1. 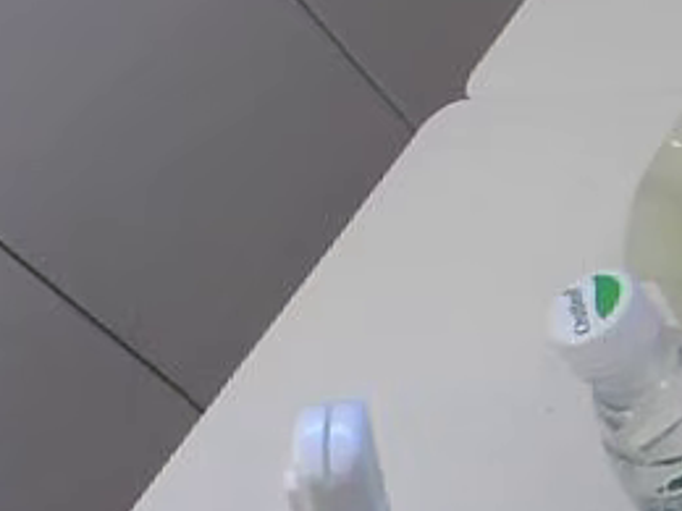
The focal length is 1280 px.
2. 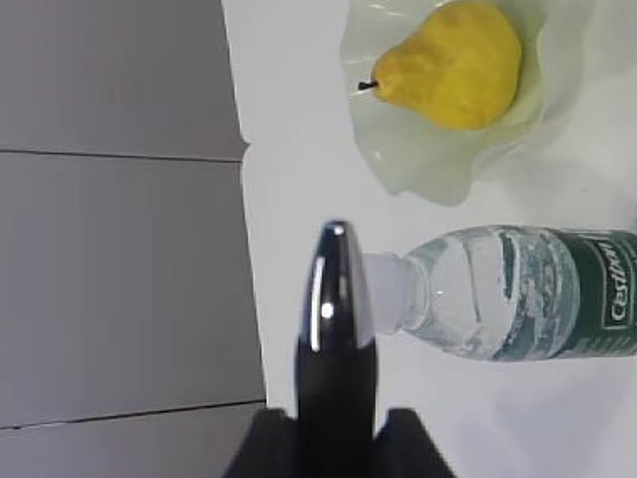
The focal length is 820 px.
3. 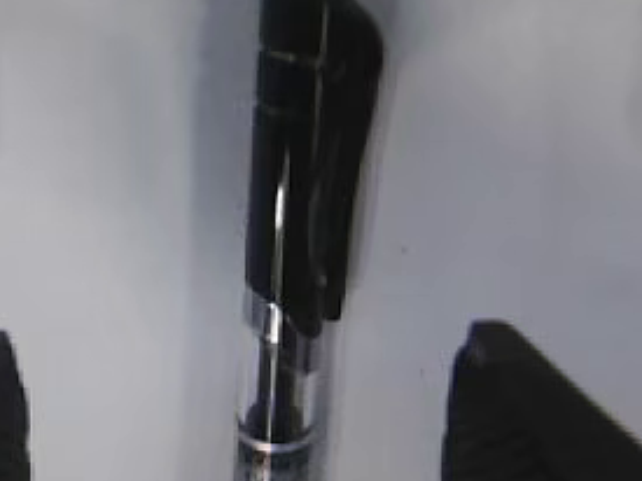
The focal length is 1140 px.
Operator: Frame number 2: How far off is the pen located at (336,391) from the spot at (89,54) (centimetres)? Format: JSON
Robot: {"value_cm": 141}
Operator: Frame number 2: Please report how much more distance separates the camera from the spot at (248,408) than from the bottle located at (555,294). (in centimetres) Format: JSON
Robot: {"value_cm": 100}
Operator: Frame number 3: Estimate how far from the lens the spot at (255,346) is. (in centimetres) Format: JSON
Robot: {"value_cm": 16}
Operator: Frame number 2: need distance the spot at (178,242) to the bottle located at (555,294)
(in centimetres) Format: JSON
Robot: {"value_cm": 109}
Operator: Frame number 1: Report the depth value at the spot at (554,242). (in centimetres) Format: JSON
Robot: {"value_cm": 76}
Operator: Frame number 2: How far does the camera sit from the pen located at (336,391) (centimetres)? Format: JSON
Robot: {"value_cm": 11}
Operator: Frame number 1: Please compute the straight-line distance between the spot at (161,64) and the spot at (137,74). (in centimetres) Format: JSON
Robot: {"value_cm": 3}
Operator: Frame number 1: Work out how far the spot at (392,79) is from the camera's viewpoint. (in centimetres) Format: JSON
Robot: {"value_cm": 152}
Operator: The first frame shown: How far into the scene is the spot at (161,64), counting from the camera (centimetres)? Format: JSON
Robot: {"value_cm": 134}
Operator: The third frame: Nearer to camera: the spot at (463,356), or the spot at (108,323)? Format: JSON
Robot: {"value": "spot at (463,356)"}
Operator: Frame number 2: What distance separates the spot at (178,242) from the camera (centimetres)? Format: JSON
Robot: {"value_cm": 138}
